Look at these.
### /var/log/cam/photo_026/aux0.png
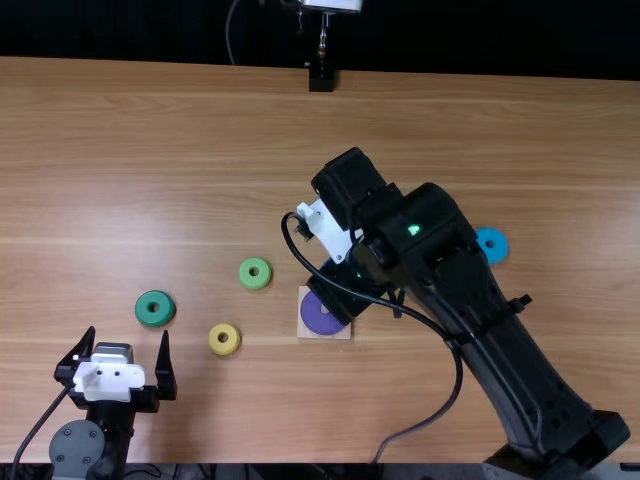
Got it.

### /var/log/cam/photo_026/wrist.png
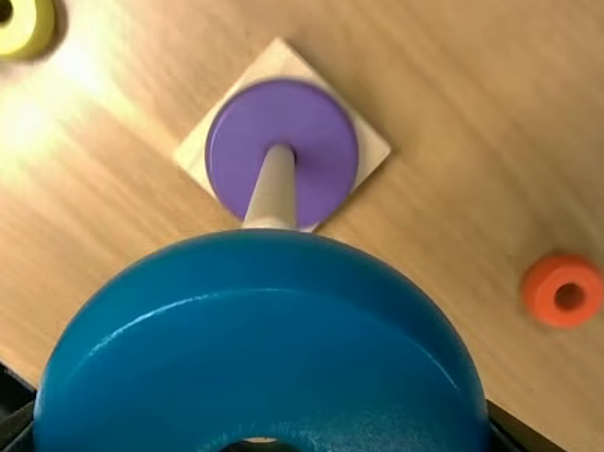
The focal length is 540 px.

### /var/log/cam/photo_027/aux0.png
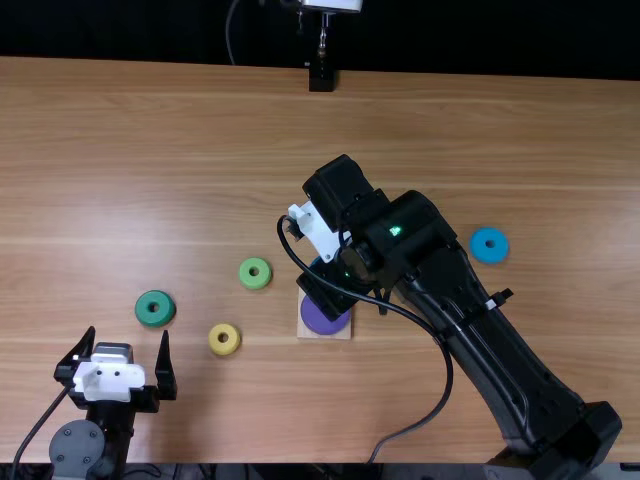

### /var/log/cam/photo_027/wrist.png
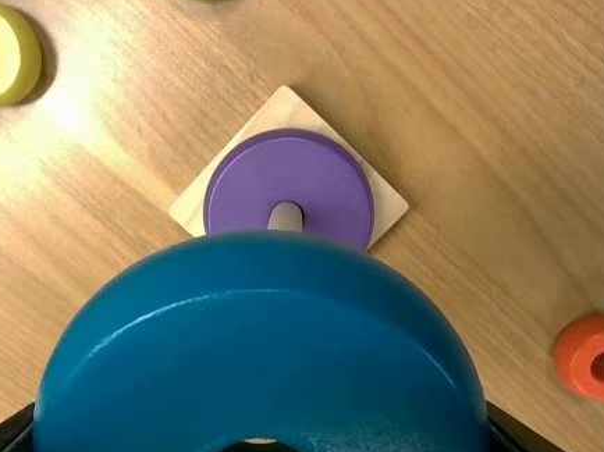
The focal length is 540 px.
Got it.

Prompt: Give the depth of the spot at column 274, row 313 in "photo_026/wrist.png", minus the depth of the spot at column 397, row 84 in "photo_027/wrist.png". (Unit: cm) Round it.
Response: -20 cm

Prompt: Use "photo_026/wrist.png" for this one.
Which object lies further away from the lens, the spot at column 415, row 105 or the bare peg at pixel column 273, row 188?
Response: the spot at column 415, row 105

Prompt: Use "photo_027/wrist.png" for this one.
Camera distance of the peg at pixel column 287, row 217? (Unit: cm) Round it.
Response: 22 cm

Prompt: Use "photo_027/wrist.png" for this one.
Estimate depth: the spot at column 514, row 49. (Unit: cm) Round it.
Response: 26 cm

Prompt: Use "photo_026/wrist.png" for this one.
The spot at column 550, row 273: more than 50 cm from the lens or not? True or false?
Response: false

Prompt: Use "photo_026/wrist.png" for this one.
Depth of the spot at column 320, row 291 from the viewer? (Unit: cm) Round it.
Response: 7 cm

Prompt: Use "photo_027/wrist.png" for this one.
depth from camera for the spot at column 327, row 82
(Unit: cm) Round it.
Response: 27 cm

